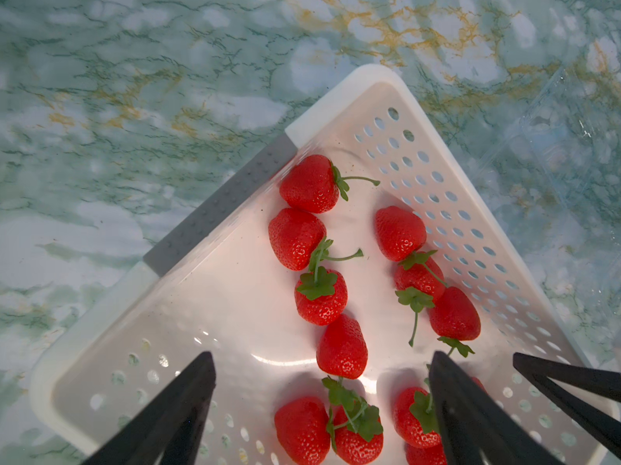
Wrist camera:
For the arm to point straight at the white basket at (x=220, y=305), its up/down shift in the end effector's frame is 0.057 metres down.
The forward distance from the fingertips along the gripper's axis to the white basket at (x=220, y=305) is 0.087 metres.
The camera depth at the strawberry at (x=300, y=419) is 0.199 metres.
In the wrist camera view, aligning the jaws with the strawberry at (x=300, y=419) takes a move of 0.012 metres left and 0.130 metres down.
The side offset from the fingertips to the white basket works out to 0.073 metres left.
